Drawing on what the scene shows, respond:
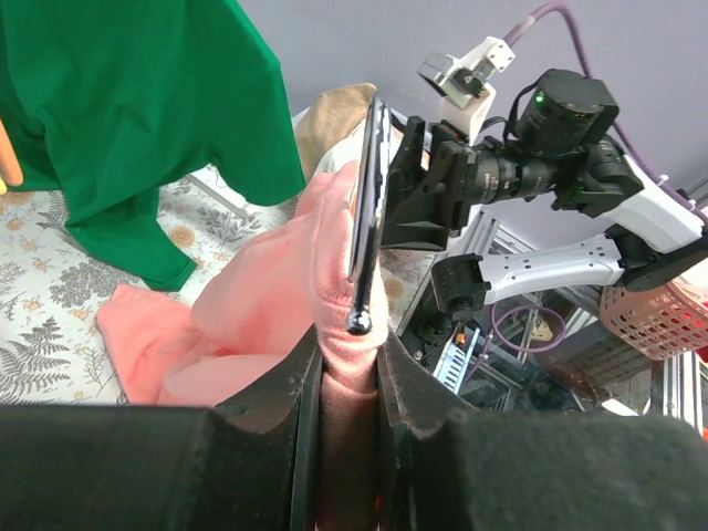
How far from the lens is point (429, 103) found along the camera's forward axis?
83.1 cm

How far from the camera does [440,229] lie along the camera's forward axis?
1.330ft

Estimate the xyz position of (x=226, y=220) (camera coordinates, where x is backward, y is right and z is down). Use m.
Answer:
(-0.718, -0.218, -0.085)

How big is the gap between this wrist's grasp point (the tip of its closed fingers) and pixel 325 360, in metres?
0.041

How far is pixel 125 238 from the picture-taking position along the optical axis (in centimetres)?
62.1

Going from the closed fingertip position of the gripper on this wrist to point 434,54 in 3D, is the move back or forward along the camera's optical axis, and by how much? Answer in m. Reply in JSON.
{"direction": "forward", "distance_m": 0.216}

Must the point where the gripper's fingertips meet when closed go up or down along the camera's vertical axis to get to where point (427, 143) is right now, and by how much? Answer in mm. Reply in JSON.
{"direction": "up", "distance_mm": 140}

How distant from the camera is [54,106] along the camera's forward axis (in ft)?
1.799

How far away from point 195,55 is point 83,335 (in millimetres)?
378

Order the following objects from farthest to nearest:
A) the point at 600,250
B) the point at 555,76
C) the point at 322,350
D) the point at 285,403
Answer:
1. the point at 600,250
2. the point at 555,76
3. the point at 322,350
4. the point at 285,403

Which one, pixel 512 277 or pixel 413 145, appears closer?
pixel 413 145

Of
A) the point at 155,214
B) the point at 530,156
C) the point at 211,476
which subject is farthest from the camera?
the point at 155,214

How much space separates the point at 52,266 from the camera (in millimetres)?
590

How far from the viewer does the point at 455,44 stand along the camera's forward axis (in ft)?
2.436

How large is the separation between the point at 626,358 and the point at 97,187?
3.252 ft

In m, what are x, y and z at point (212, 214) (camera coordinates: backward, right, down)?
(-0.717, -0.240, -0.096)

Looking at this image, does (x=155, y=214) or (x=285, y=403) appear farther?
(x=155, y=214)

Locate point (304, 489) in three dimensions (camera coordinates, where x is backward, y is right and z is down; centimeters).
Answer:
(-6.8, -0.8, 3.5)

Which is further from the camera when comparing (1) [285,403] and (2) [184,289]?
(2) [184,289]

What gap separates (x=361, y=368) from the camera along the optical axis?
0.353 feet

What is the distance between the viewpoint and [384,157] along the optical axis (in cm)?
10.3

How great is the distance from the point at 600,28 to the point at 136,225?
76.5 centimetres

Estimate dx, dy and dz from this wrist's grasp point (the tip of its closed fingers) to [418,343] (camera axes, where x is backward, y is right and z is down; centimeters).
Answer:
(-54.7, 10.4, 9.8)

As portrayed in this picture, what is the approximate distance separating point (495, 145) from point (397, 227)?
12.0cm

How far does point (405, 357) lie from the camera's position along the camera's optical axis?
10.5cm

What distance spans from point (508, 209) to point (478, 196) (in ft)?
1.831

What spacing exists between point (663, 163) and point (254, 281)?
793 millimetres
